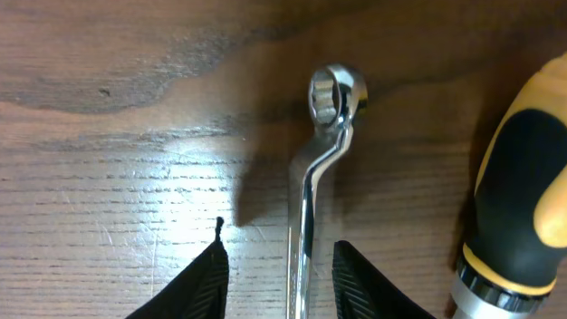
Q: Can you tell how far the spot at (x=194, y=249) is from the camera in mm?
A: 113
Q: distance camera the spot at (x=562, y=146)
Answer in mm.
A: 69
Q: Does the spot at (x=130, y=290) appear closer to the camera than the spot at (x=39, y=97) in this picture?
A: No.
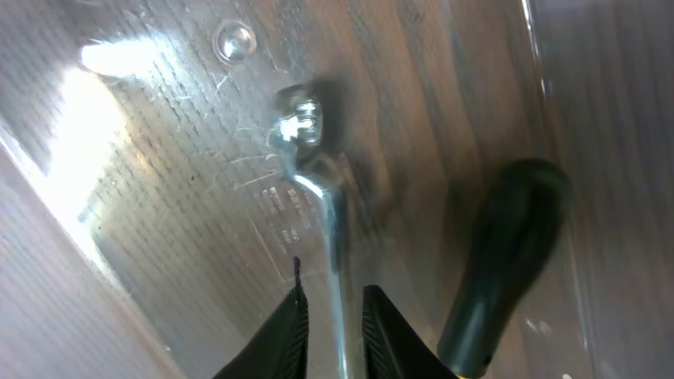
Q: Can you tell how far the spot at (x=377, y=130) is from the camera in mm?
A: 109
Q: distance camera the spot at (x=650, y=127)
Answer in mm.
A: 111
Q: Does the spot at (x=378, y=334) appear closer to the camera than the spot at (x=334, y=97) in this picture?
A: Yes.
